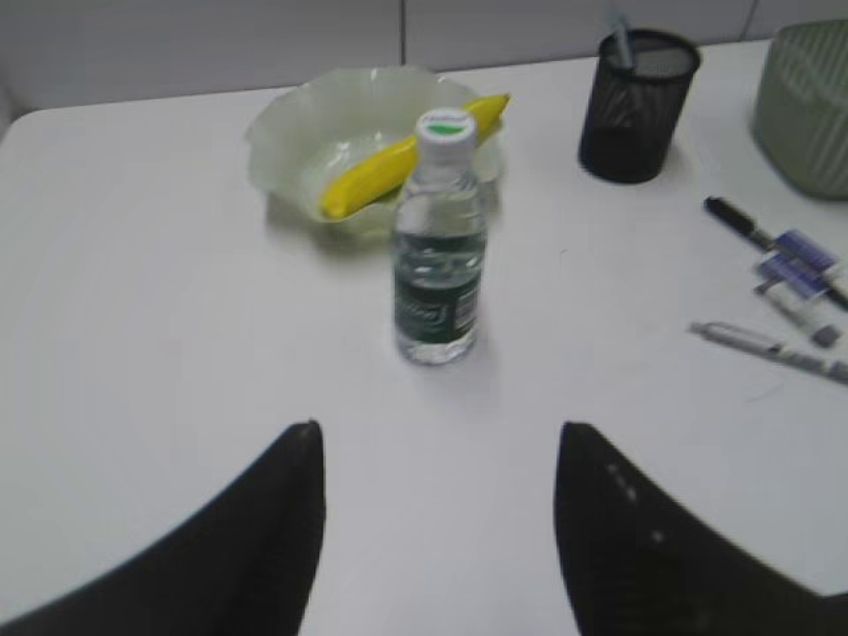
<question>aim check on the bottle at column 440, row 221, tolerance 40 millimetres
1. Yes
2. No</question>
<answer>1</answer>
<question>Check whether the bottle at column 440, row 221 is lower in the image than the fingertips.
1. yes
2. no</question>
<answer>2</answer>
